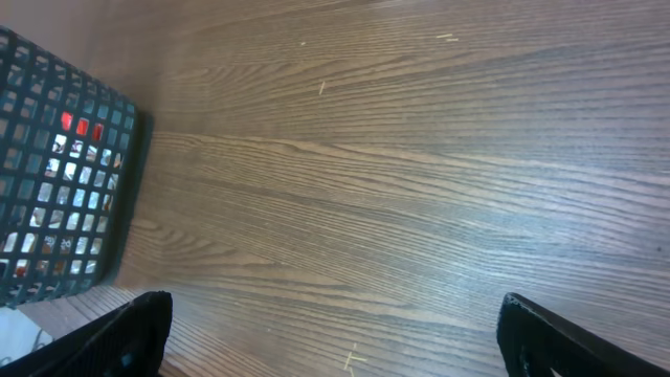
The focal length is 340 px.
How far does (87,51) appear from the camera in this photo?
2.855 feet

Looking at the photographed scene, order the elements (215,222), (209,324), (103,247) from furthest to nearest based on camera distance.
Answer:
1. (103,247)
2. (215,222)
3. (209,324)

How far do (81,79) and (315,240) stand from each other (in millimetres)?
440

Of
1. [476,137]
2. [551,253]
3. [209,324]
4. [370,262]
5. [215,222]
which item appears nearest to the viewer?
[551,253]

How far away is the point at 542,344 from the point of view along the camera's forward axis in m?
0.07

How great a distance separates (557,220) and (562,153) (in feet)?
0.21

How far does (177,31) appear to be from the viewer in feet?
2.24

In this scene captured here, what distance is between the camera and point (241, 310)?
1.473 ft

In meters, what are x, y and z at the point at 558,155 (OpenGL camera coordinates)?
(0.212, 0.029, -0.315)

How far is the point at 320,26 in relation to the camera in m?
0.50

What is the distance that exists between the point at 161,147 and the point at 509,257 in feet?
1.90

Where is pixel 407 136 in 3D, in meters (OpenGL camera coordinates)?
(0.087, 0.058, -0.392)

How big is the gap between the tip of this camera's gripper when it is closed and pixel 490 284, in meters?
0.28

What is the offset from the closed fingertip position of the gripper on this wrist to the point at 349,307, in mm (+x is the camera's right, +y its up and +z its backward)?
(19, -100, -285)

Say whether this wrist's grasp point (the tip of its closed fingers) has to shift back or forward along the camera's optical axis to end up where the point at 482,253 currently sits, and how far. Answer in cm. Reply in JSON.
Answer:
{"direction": "forward", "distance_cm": 23.3}

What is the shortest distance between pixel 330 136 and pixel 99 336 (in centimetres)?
39.0

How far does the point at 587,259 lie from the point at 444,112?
0.20m

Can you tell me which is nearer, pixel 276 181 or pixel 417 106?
pixel 417 106

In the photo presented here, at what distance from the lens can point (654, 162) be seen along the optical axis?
28.1 cm

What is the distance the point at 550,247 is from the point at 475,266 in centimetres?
6.6

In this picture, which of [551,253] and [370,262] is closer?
[551,253]

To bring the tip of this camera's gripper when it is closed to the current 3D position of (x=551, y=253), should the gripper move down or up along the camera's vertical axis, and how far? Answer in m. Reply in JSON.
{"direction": "down", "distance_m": 0.025}

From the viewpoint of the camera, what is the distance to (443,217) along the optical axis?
0.35 m

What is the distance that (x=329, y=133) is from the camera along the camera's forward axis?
0.45 meters

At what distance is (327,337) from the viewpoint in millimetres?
384

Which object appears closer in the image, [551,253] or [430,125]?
[551,253]

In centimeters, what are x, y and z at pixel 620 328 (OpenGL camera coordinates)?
(23.0, -11.3, -26.8)
